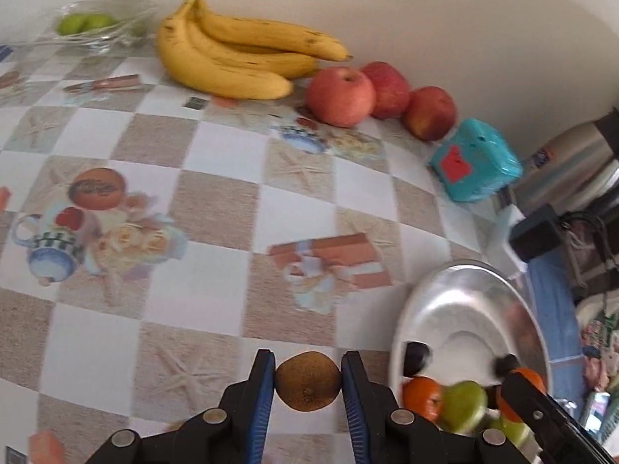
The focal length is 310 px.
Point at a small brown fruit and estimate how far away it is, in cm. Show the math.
Location: (308, 379)
Opposite edges: (279, 396), (337, 367)
Span in pixels = √((337 - 279)² + (396 - 367)²) = 65 px
True span ≈ 2.5 cm
Distance = focal length · true span / span in pixels = 310 · 2.5 / 65 = 11.9 cm
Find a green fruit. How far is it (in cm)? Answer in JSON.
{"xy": [464, 406], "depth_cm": 19.4}
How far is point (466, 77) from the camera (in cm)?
35.4
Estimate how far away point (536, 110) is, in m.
0.38
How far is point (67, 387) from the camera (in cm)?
13.9
